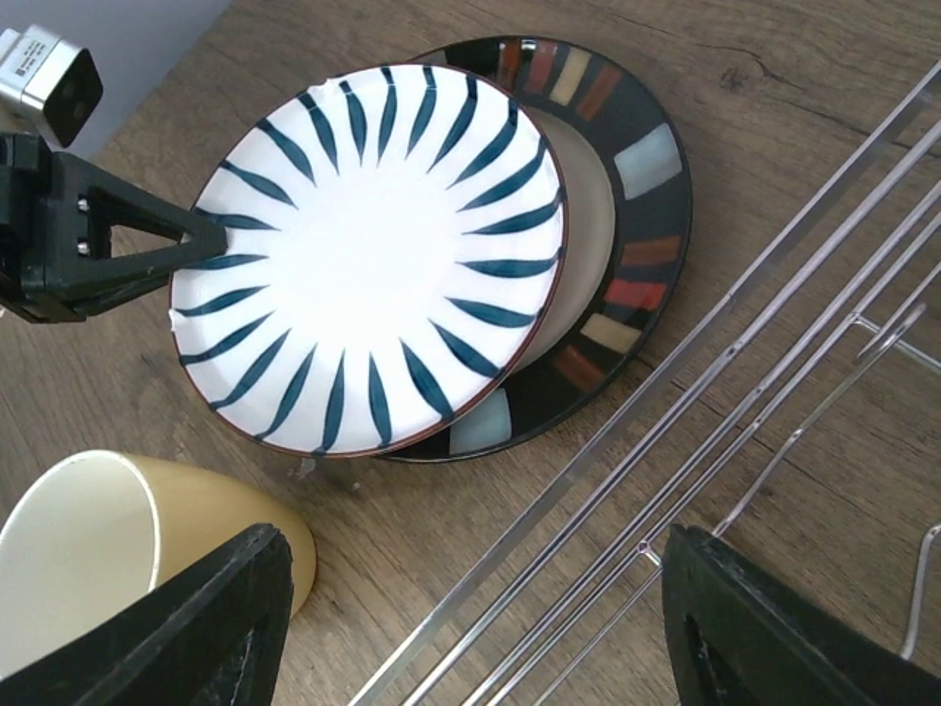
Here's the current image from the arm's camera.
Q: To slide the rack at pixel <678, 496> toward the centre of the photo, which side of it should you push on, left or right?
(A) right
(B) left
A: A
Q: Hit the mug from its right side, as seen in the image: would it move toward the picture's middle?
(A) no
(B) yes
A: A
